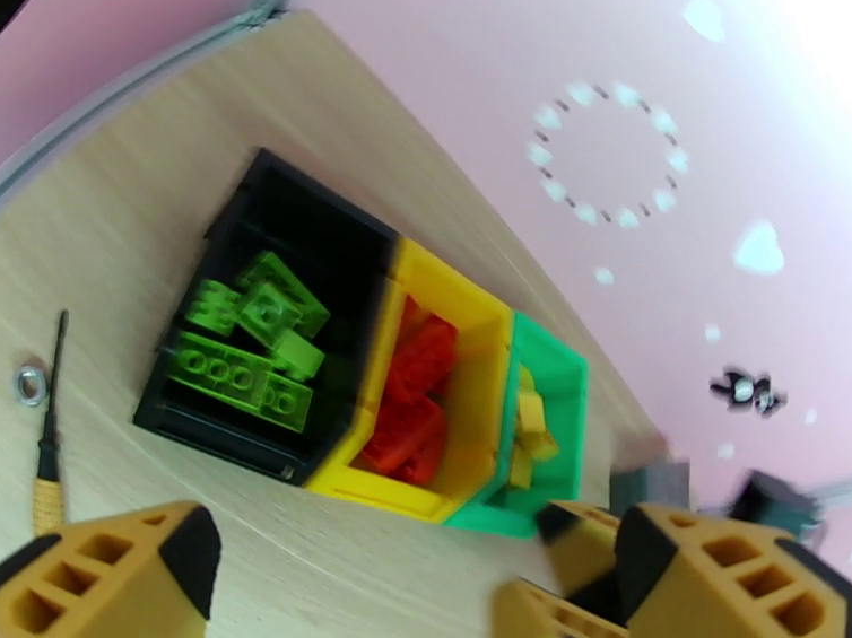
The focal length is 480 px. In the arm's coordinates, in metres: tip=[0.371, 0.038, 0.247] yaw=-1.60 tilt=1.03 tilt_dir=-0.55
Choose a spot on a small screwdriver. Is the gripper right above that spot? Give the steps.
Small screwdriver: pixel (48, 486)
Spot straight below the gripper: (179, 480)
Error right in the image ≈ -0.090 m
Error up in the image ≈ -0.017 m
Image right, in the arm's axes = (cos(yaw), sin(yaw)) = (cos(-1.60), sin(-1.60)) = (-0.029, -1.000)
Image up, in the arm's axes = (-sin(yaw), cos(yaw)) = (1.000, -0.029)
Move = error right · image right + error up · image up = -0.090 · (-0.029, -1.000) + (-0.017) · (1.000, -0.029) = (-0.014, 0.090) m
Target = tip + move = (0.371, 0.038) + (-0.014, 0.090) = (0.357, 0.128) m
Length of the move = √((-0.014)² + 0.090²) = 0.091 m
Lined up (within 0.02 m)? 0.091 ≥ 0.02, so no
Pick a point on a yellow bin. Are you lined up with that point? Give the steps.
Yellow bin: pixel (480, 317)
Spot straight below the gripper: (179, 480)
Error right in the image ≈ 0.217 m
Error up in the image ≈ 0.143 m
Image right, in the arm's axes = (cos(yaw), sin(yaw)) = (cos(-1.60), sin(-1.60)) = (-0.029, -1.000)
Image up, in the arm's axes = (-sin(yaw), cos(yaw)) = (1.000, -0.029)
Move = error right · image right + error up · image up = 0.217 · (-0.029, -1.000) + 0.143 · (1.000, -0.029) = (0.137, -0.221) m
Target = tip + move = (0.371, 0.038) + (0.137, -0.221) = (0.508, -0.183) m
Length of the move = √(0.137² + (-0.221)²) = 0.260 m
Lined up (within 0.02 m)? 0.260 ≥ 0.02, so no
